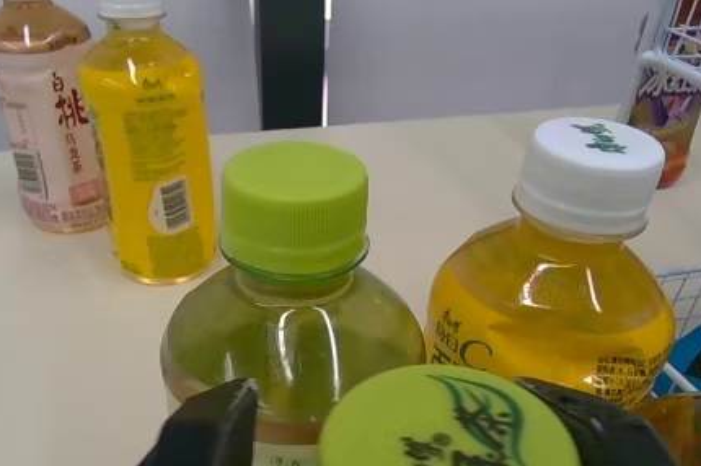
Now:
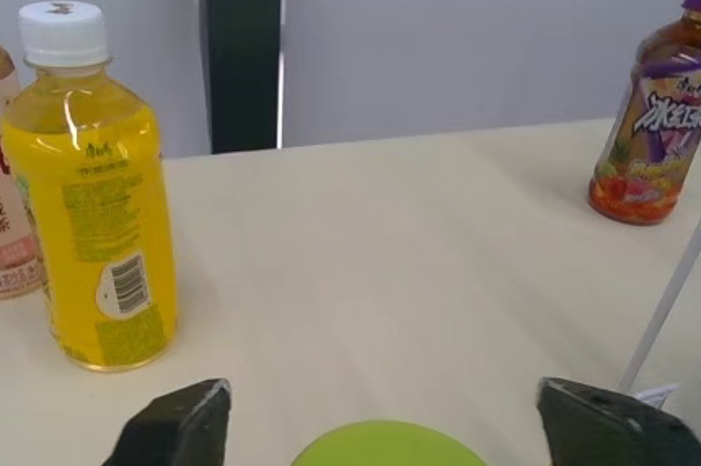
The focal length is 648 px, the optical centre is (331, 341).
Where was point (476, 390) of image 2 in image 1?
hidden
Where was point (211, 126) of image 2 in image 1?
[262, 113]
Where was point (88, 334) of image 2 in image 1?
[141, 247]
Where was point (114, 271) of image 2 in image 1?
[163, 190]
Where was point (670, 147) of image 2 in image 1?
[672, 111]
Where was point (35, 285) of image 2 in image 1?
[101, 222]
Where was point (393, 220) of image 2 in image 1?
[415, 182]
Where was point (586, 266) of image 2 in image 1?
hidden
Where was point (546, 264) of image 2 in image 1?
hidden
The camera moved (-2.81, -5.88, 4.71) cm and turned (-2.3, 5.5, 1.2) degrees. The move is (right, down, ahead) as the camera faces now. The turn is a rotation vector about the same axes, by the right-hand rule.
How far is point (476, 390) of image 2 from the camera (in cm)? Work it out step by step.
Same point in image 1: hidden, so can't triangulate
Estimated depth ≈ 31.8 cm
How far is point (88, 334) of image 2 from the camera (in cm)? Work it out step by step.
Same point in image 1: (141, 247)
Lens distortion: small
Corrected for the turn = (141, 247) rotated by (2.3, -5.5, -1.2) degrees = (67, 221)
Parallax in y = 221 - 334 = -113 px
Pixels from centre = 221 - 341 = -120 px
Depth = (focal length × move down - pixels from centre × move ahead) / parallax = (648 × (-5.88) - (-120) × 4.71) / (-113) = (-3810.24 - (-565.2)) / (-113) = -3245.04 / (-113) = 28.7 cm
